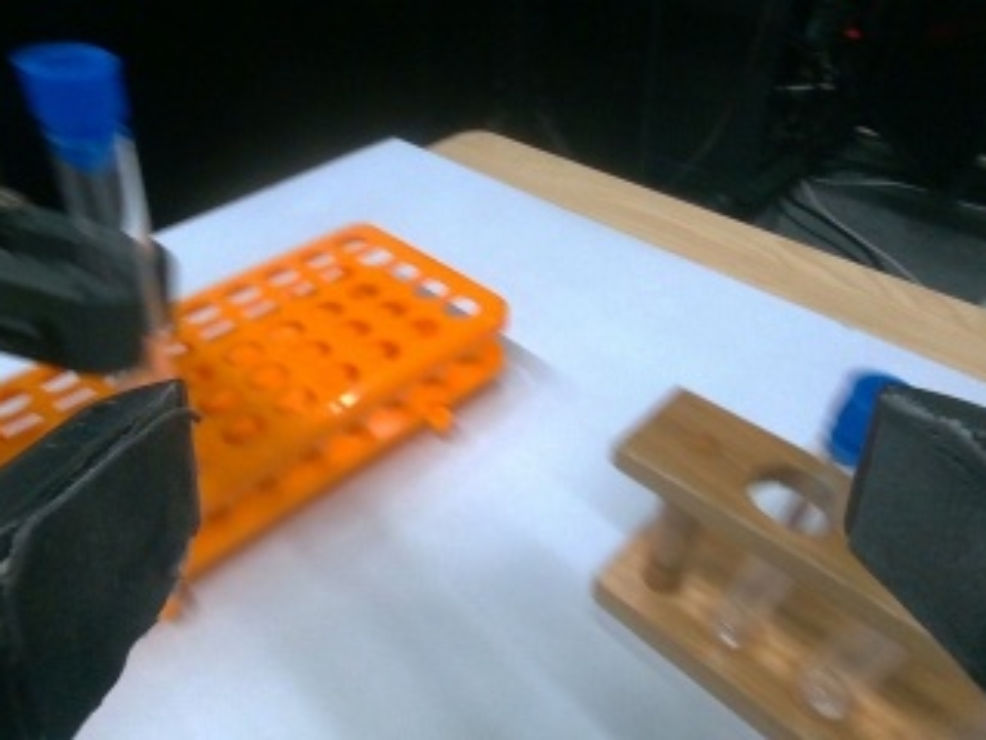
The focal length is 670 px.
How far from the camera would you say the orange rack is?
Looks like 29.8 cm.

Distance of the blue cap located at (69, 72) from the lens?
About 12.6 cm from the camera.

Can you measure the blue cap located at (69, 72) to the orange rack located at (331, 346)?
It comes to 17.9 cm.

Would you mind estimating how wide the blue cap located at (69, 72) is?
Around 1.7 cm across.

